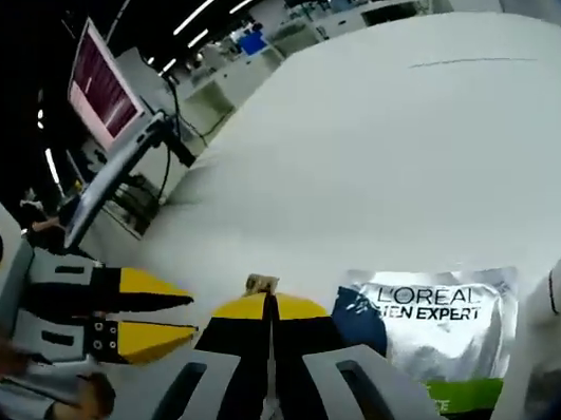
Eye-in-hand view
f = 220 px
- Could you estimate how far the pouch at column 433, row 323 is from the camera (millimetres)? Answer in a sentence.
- The pouch at column 433, row 323 is at a depth of 90 mm.
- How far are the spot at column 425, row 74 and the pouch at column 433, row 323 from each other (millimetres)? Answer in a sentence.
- The straight-line distance between the spot at column 425, row 74 and the pouch at column 433, row 323 is 332 mm.
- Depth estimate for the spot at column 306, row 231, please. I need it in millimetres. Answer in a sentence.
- The distance from the camera to the spot at column 306, row 231 is 186 mm.
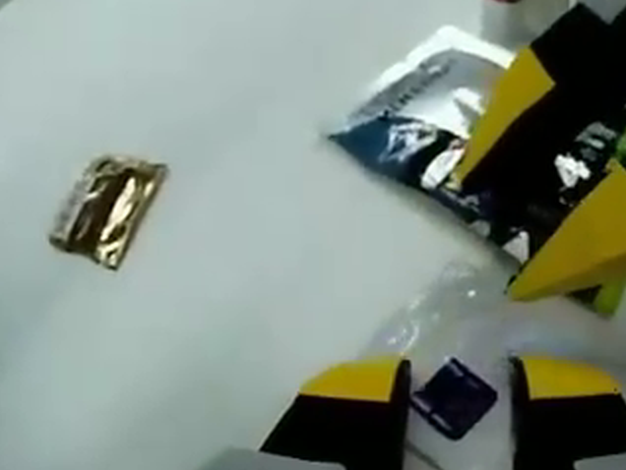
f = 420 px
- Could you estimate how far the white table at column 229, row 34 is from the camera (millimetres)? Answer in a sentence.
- The white table at column 229, row 34 is at a depth of 286 mm.
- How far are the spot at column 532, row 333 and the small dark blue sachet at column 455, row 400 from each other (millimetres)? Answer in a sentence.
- The straight-line distance between the spot at column 532, row 333 and the small dark blue sachet at column 455, row 400 is 37 mm.
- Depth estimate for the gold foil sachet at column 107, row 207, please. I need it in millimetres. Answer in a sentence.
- The distance from the camera to the gold foil sachet at column 107, row 207 is 210 mm.
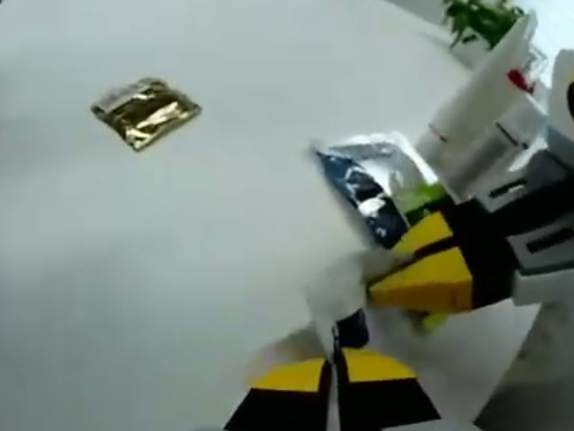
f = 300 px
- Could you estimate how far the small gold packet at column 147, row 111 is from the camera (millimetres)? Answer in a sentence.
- The small gold packet at column 147, row 111 is at a depth of 189 mm.
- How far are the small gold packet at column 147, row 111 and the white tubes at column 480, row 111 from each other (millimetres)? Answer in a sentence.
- The straight-line distance between the small gold packet at column 147, row 111 and the white tubes at column 480, row 111 is 282 mm.
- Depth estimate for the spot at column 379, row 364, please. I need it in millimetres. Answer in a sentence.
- The distance from the camera to the spot at column 379, row 364 is 84 mm.
